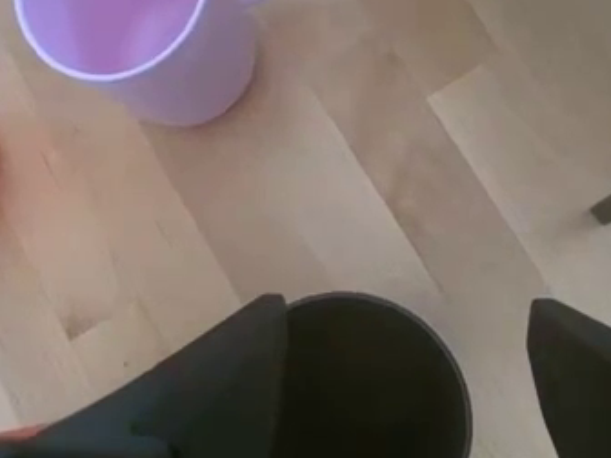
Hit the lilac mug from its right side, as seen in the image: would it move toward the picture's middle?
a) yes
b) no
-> b
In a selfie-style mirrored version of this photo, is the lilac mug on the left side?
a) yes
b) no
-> b
